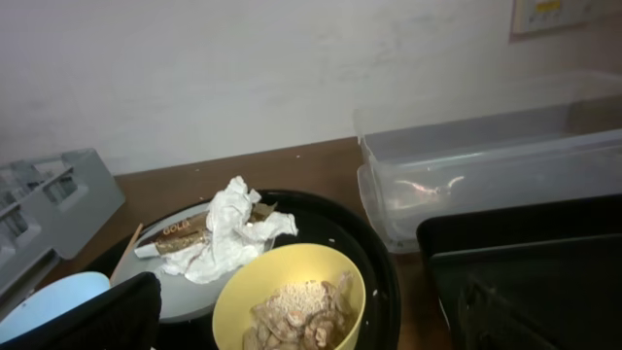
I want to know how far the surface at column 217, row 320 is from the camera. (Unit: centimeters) 23.9
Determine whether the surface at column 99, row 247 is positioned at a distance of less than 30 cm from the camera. no
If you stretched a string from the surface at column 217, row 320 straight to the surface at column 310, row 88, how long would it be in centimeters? 43.8
